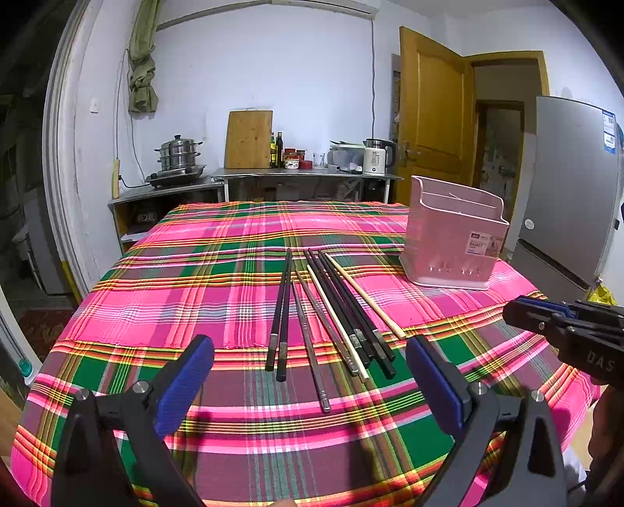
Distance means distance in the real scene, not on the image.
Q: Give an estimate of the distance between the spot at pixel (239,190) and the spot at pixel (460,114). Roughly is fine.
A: 1.9 metres
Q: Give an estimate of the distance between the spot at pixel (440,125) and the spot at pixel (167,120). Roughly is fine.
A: 2.0 metres
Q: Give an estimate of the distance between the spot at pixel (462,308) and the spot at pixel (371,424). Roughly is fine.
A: 0.2 metres
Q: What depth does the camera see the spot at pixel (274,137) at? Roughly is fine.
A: 1.5 metres
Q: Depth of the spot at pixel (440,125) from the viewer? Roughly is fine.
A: 1.4 metres
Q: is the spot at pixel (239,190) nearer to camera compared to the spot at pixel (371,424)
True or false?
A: False
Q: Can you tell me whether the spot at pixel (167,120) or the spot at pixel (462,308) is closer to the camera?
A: The spot at pixel (462,308)
